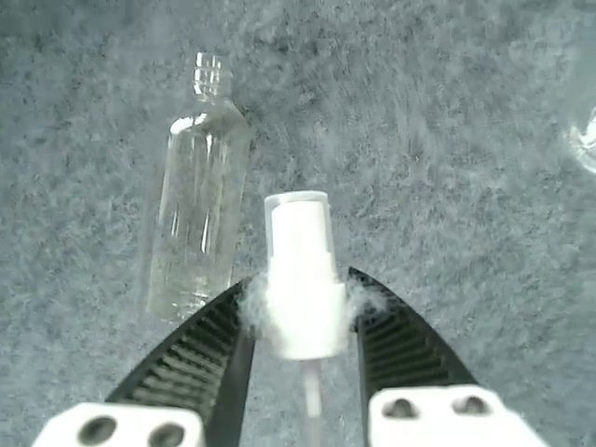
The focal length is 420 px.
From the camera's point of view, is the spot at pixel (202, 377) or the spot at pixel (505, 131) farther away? spot at pixel (505, 131)
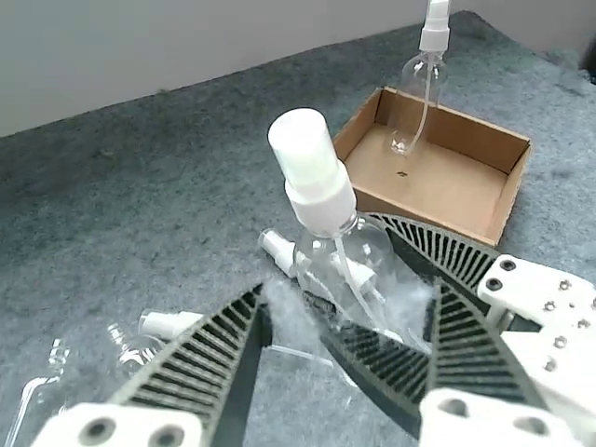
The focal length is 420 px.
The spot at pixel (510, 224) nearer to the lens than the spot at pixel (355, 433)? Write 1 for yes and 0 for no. 0
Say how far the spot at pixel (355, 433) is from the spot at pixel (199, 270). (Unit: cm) 16
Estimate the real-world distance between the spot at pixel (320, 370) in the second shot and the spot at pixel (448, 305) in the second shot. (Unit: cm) 19
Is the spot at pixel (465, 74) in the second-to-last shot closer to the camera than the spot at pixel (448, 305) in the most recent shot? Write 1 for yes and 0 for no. 0
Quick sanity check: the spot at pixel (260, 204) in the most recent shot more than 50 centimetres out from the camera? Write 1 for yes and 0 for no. 0
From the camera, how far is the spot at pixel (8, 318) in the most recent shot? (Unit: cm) 29
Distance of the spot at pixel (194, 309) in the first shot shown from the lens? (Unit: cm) 22
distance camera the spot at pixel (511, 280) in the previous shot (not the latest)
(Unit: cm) 19
